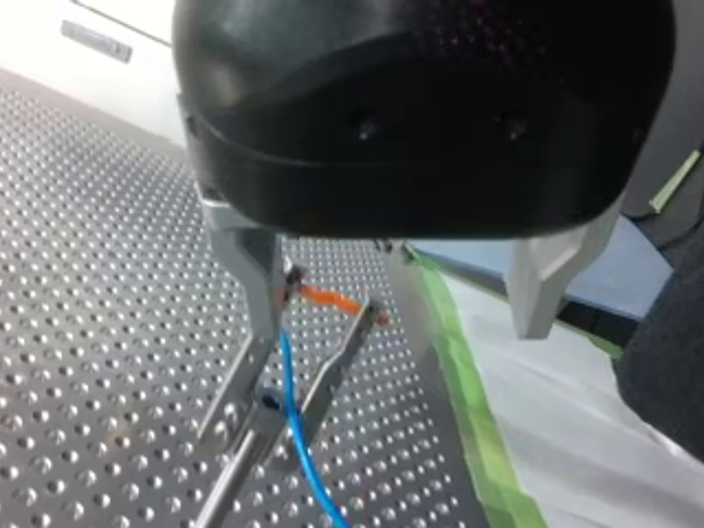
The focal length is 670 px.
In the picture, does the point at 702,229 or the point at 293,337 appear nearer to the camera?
the point at 293,337

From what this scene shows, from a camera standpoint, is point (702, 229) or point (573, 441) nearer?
point (573, 441)

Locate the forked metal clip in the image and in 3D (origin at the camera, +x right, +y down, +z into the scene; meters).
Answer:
(337, 366), at (-0.004, 0.029, 0.189)

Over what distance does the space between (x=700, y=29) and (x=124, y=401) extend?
45.97 inches

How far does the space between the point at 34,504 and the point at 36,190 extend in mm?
320

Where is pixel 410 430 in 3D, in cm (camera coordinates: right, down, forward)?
(4.1, 11.7, 46.6)

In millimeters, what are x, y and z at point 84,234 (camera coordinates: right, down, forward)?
(-199, -22, 500)

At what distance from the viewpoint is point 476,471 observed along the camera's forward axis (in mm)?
457

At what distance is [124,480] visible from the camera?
30.8cm

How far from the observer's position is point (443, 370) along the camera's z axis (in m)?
0.58

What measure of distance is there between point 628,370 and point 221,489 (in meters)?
0.74

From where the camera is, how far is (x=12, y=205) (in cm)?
48.9

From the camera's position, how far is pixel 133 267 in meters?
0.49

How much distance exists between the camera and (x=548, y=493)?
1.568ft

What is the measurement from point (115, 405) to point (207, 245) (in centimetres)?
25.5

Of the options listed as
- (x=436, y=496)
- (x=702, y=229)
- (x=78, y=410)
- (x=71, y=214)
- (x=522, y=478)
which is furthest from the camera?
(x=702, y=229)

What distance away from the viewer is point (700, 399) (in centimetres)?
75.2

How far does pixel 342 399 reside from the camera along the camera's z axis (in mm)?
460
